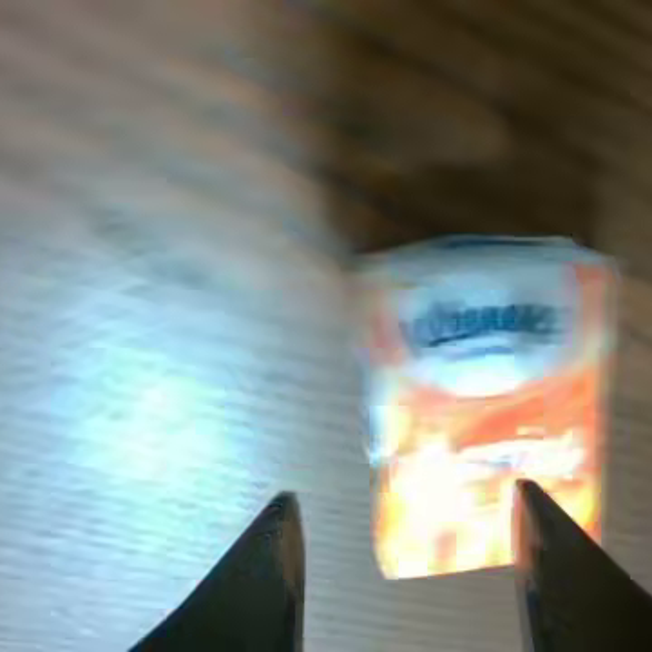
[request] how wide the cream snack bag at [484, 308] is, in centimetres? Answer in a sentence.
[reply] Edge to edge, the cream snack bag at [484, 308] spans 5.0 cm.
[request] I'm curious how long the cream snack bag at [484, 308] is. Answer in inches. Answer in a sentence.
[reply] The real-world length of the cream snack bag at [484, 308] comes to approximately 2.8 in.
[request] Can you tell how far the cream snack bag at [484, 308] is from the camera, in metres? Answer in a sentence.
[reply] The camera is separated from the cream snack bag at [484, 308] by 0.114 m.
